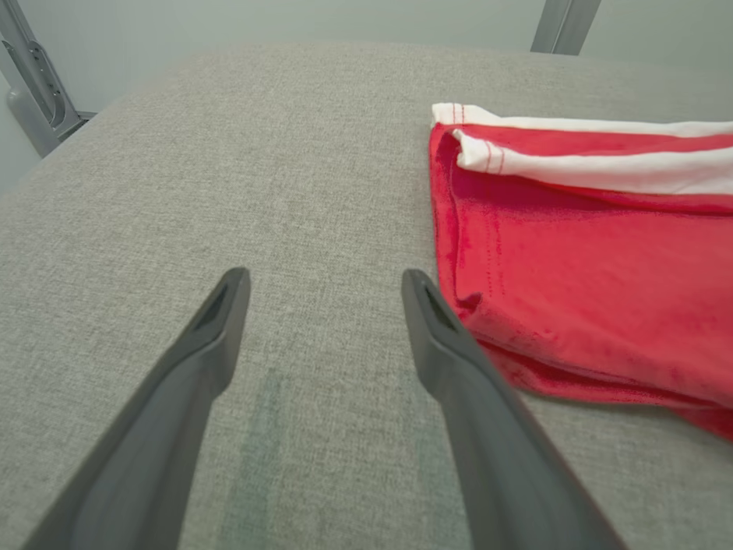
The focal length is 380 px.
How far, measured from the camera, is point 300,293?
0.503ft

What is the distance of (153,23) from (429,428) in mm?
840

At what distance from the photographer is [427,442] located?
0.408 ft

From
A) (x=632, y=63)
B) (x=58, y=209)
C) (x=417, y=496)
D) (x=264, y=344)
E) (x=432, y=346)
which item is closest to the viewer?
(x=432, y=346)

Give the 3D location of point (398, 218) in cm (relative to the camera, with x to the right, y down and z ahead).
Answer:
(1.5, -2.7, 17.9)

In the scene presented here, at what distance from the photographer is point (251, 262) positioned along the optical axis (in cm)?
16.2

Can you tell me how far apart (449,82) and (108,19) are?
2.476 ft

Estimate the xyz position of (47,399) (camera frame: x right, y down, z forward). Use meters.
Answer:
(-0.116, 0.046, 0.124)

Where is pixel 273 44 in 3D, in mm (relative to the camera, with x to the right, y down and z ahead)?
(-85, -216, 335)

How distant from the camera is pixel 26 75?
696 mm

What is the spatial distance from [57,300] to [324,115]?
7.13 inches

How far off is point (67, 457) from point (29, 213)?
150mm

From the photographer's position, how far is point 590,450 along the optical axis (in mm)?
126

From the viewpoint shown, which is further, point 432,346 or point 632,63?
point 632,63

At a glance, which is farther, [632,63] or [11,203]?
[632,63]

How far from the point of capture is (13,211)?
0.627ft

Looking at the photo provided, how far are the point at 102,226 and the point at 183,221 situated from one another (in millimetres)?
44

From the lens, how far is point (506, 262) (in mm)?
160

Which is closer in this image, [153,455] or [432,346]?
[153,455]

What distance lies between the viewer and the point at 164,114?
0.819 ft

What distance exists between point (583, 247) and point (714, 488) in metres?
0.087

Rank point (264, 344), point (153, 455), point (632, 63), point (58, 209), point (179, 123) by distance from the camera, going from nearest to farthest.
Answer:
point (153, 455)
point (264, 344)
point (58, 209)
point (179, 123)
point (632, 63)

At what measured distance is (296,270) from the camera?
160mm
